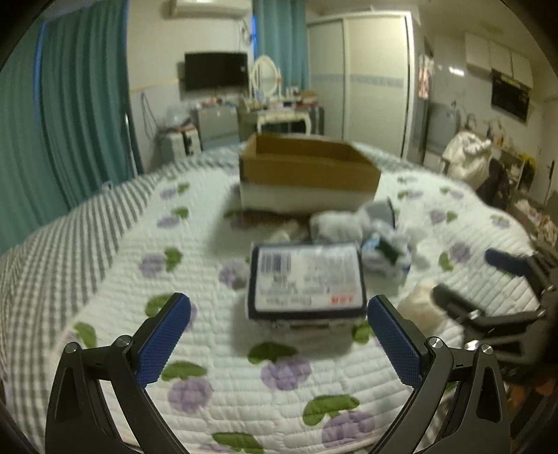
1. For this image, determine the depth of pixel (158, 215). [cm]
37.1 cm
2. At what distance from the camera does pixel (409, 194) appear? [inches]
16.6 in
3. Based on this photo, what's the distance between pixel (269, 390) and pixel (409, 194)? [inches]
18.6 in
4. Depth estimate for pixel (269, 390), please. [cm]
15.9 cm
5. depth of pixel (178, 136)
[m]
1.497 m
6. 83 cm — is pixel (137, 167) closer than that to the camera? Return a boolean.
False
